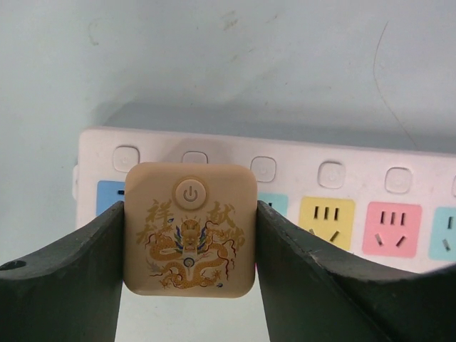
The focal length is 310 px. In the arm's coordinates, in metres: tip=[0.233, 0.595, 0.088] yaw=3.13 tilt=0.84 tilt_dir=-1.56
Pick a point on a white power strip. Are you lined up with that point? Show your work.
White power strip: pixel (340, 189)
Going straight down, the gripper lands at: (190, 207)
Offset right in the picture ≈ 0.091 m
Offset up in the picture ≈ 0.005 m
Picture right, in the arm's axes = (cos(yaw), sin(yaw)) = (cos(3.13), sin(3.13)) = (-1.000, 0.012)
Picture up, in the arm's axes = (-sin(yaw), cos(yaw)) = (-0.012, -1.000)
Move = offset right × picture right + offset up × picture up = 0.091 × (-1.000, 0.012) + 0.005 × (-0.012, -1.000) = (-0.091, -0.004) m
Target = tip + move = (0.233, 0.595) + (-0.091, -0.004) = (0.142, 0.591) m
Length of the move = √((-0.091)² + (-0.004)²) = 0.091 m
Lined up (within 0.02 m)? 0.091 ≥ 0.02, so no
